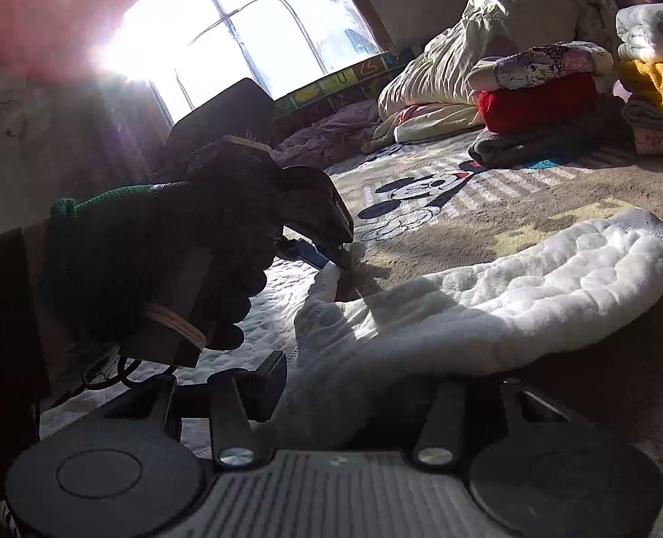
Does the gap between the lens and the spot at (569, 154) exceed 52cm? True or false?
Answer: False
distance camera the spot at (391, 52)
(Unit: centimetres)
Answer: About 144.8cm
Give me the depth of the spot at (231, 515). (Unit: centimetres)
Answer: About 4.0cm
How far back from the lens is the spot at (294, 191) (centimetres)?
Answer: About 20.3cm
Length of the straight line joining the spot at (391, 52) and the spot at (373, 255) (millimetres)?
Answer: About 1576mm
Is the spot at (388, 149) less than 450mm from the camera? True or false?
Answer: False
